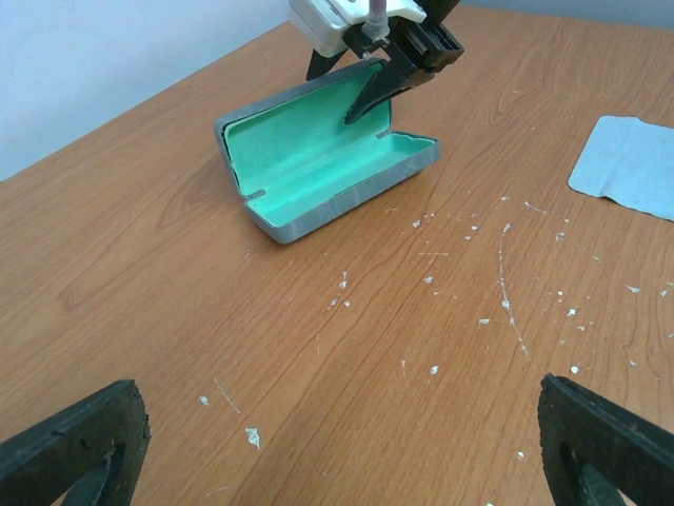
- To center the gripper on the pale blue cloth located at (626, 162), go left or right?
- Confirmed: right.
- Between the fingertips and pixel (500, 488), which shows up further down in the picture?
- Pixel (500, 488) is further down in the picture.
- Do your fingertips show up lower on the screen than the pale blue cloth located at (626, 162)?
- Yes.
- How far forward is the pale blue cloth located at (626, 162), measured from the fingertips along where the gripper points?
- The pale blue cloth located at (626, 162): 29 cm.
